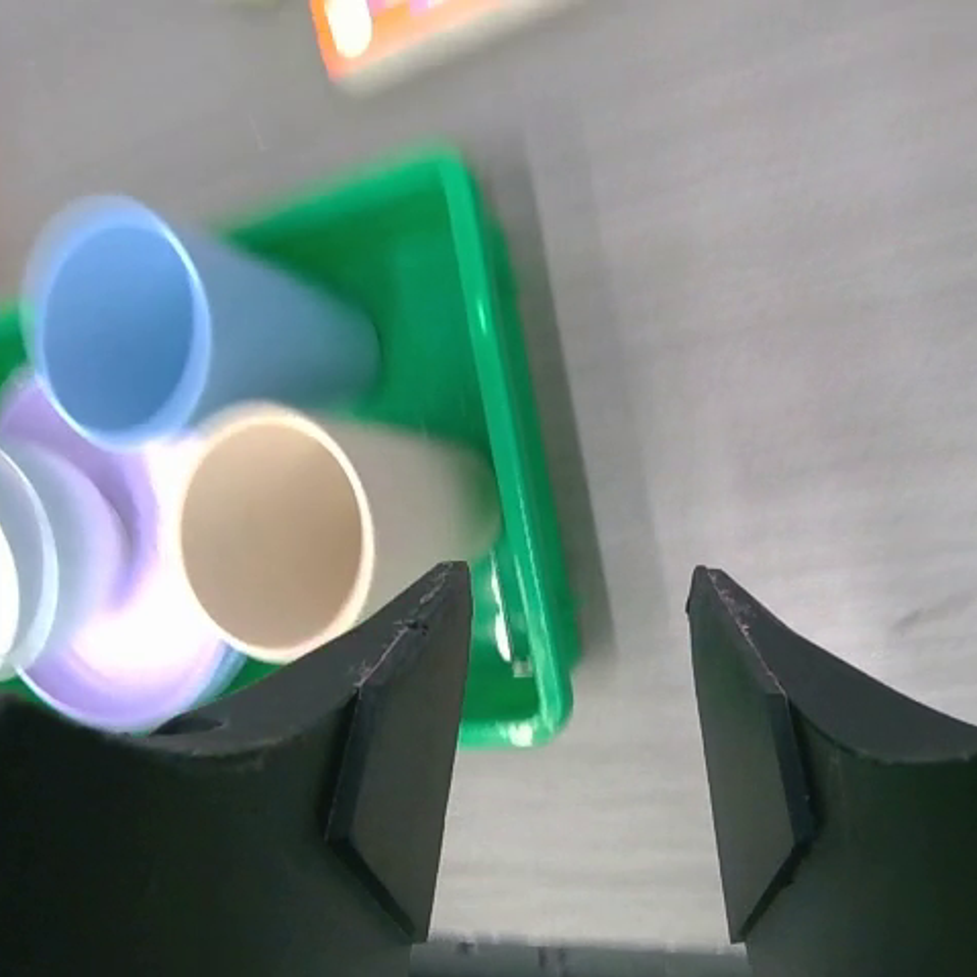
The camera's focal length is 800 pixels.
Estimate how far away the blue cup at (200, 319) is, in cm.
30.6
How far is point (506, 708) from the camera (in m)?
0.350
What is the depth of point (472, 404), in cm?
39.2
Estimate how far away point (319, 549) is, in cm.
32.4
